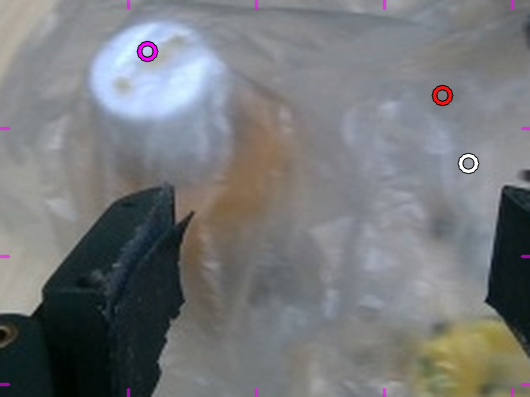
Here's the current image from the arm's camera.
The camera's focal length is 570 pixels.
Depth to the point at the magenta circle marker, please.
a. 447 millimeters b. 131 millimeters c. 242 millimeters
b
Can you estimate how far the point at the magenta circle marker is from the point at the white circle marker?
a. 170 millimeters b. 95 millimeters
a
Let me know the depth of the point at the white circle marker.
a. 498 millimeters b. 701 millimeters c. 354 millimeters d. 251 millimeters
d
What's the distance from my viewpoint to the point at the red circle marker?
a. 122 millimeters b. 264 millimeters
b
